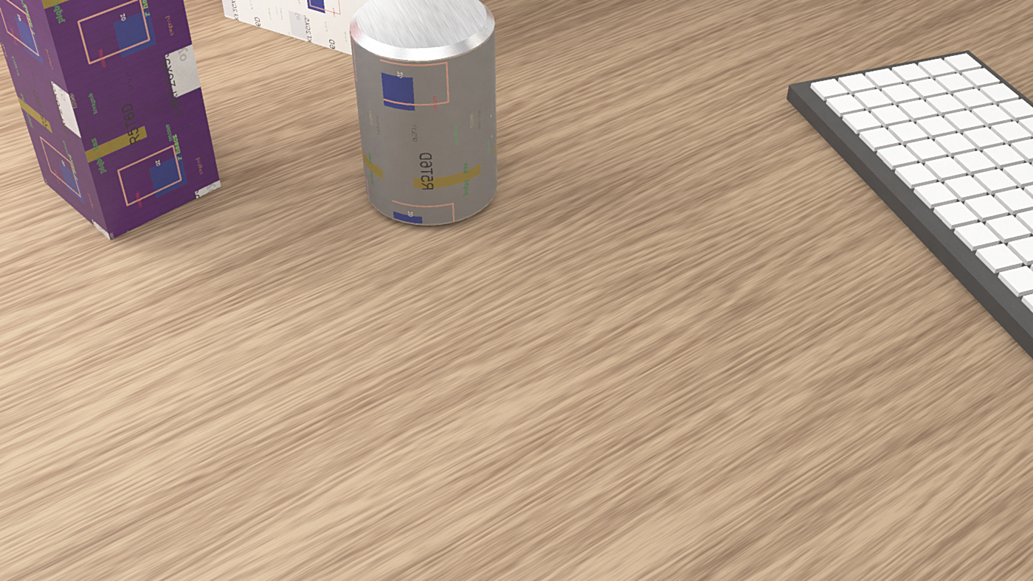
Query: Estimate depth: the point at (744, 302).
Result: 61.2 cm.
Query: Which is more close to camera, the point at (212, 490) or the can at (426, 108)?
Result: The point at (212, 490).
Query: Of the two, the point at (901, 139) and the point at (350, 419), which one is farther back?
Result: The point at (901, 139).
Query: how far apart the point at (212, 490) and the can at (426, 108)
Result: 21.5 cm.
